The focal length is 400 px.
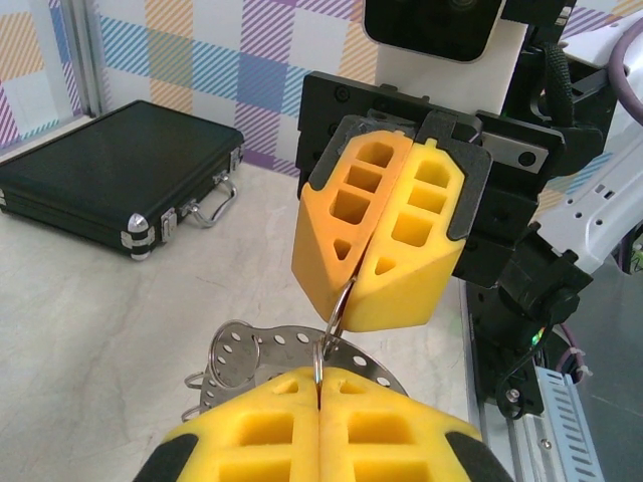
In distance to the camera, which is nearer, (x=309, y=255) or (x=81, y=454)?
(x=309, y=255)

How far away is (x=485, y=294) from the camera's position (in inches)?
18.19

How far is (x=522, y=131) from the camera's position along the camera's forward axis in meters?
0.147

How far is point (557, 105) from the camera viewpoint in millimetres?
213

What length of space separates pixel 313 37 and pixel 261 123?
0.181 m

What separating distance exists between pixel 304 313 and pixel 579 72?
341 mm

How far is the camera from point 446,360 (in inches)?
17.73

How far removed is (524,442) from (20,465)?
1.449 ft

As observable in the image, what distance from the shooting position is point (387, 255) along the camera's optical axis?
10.7 centimetres

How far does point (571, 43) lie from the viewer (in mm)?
270

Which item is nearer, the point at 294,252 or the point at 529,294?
the point at 294,252

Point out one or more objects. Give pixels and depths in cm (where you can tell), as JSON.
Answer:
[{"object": "keyring", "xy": [258, 352]}, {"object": "black case", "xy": [111, 176], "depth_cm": 49.2}]

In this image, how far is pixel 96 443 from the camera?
1.039 ft

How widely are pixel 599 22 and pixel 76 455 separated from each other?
790 millimetres

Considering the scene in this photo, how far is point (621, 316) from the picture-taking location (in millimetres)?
573

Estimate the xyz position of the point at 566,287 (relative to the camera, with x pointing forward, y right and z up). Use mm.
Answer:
(384, 246, -45)

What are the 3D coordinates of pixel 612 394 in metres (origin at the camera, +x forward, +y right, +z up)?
(0.456, 0.347, -0.178)

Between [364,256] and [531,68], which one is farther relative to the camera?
[531,68]
